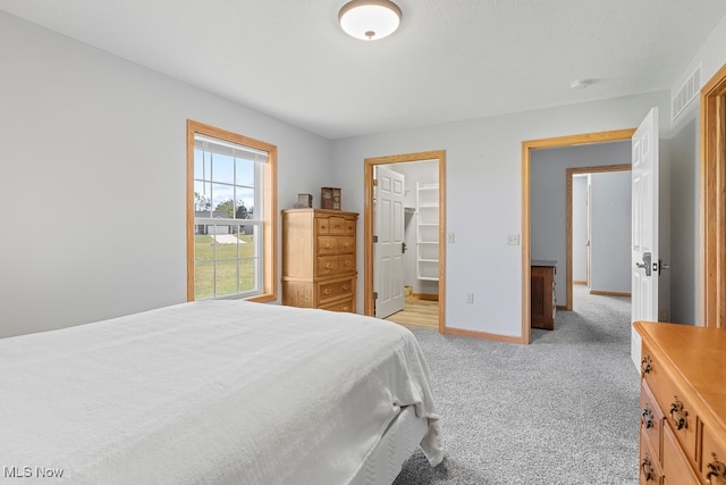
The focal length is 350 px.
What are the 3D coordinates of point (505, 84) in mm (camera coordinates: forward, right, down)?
(3076, 1242, -1375)

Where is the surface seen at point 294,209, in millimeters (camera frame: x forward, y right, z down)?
(4020, -782, -375)

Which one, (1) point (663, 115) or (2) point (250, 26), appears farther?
(1) point (663, 115)

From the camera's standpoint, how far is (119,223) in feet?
8.39

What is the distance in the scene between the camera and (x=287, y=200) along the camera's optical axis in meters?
4.17

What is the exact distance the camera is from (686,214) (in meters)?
2.80

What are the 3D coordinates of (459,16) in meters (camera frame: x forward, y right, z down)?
(2.08, 0.57, -1.33)

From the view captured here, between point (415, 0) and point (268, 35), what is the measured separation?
38.2 inches

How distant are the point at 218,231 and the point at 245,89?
1.35 m

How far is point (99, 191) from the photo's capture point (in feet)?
8.03

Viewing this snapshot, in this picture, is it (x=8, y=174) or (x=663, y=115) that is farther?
(x=663, y=115)

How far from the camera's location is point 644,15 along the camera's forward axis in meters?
2.08

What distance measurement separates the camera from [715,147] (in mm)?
2277

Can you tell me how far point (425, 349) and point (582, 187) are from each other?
6.56 meters

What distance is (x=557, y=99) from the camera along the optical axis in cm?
343

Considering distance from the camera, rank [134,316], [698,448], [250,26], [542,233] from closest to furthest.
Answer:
[698,448] < [134,316] < [250,26] < [542,233]

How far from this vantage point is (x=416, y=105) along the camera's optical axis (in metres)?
3.56

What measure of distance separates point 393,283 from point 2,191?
165 inches

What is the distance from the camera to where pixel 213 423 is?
82cm

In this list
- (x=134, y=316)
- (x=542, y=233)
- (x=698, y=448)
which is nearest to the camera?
(x=698, y=448)

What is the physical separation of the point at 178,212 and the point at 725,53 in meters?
3.88

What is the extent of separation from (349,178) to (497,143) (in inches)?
74.5

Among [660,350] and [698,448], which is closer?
[698,448]
